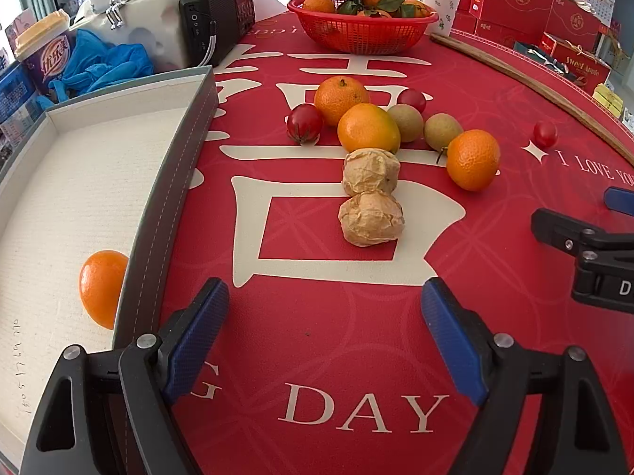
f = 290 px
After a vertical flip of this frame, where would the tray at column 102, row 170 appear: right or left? Left
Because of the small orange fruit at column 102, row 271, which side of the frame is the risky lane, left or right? Left
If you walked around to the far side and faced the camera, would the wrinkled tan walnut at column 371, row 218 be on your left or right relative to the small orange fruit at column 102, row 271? Left
